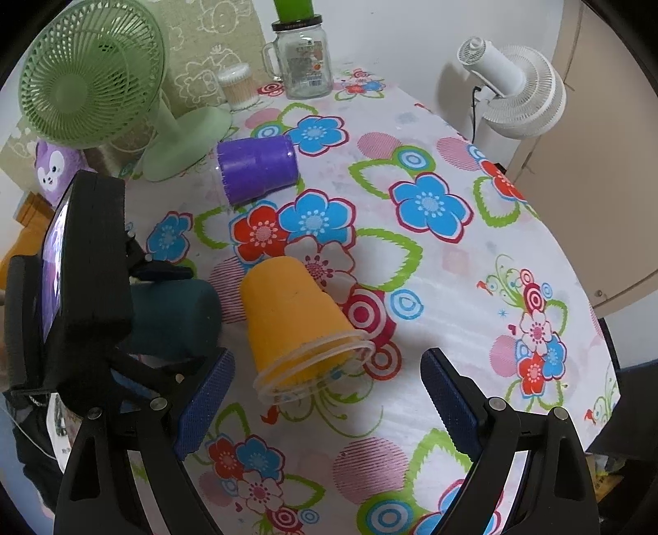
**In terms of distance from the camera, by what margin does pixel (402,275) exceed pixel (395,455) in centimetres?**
5.0

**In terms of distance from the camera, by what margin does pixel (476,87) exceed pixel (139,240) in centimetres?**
11.8

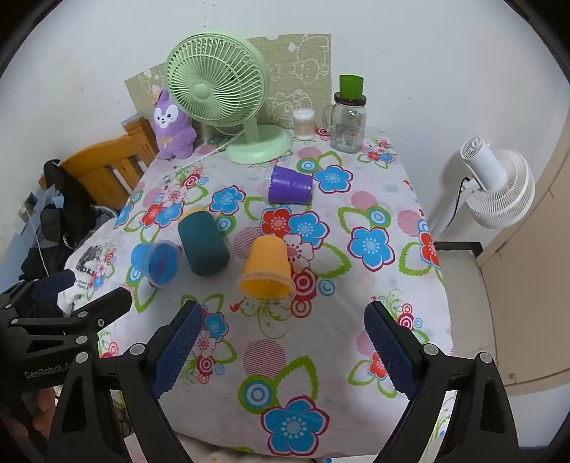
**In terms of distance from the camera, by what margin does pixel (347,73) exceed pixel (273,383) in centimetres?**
17.5

